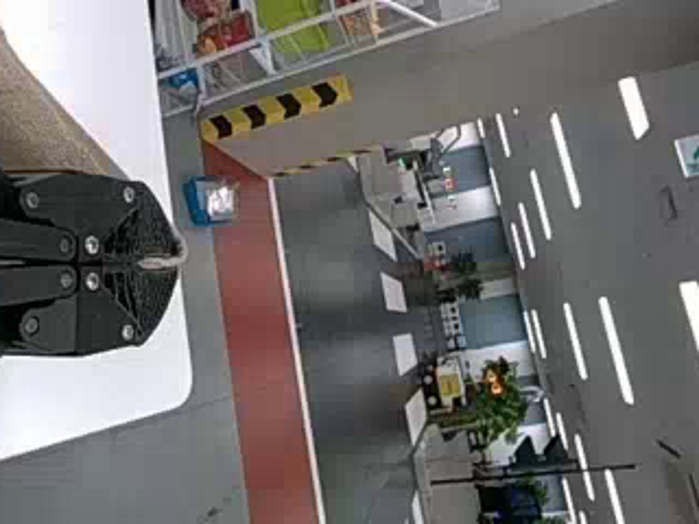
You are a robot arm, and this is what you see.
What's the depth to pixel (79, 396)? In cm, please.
Around 40.6 centimetres.
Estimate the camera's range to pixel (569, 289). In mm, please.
Around 7832 millimetres.
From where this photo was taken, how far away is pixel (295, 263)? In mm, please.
Around 3491 millimetres.
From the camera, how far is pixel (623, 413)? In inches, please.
Around 240.5 inches.
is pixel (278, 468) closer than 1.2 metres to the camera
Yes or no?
No.
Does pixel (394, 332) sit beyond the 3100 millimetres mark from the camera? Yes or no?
Yes.
